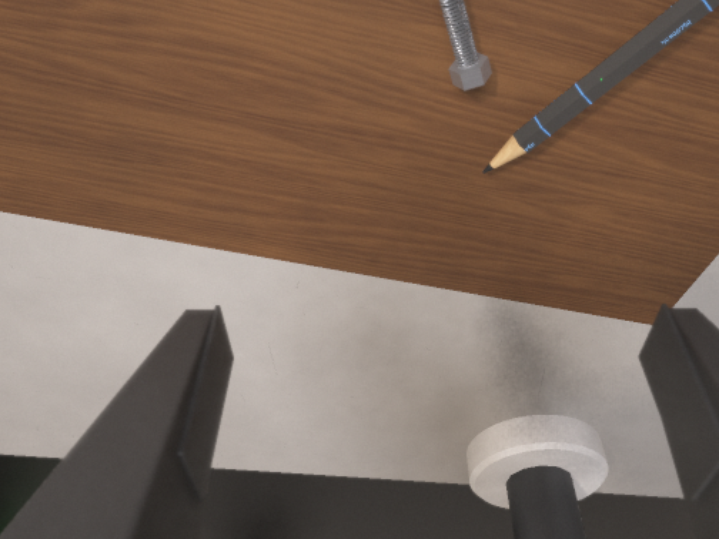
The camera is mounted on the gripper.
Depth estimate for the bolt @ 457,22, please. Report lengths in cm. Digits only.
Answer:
20.2
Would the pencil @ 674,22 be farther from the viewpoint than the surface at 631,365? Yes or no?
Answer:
No.
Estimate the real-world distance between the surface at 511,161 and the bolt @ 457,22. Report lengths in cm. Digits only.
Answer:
7.0
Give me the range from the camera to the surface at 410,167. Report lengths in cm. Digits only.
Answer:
25.6
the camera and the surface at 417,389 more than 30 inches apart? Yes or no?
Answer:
No.
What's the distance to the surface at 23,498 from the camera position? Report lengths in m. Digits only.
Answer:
2.219
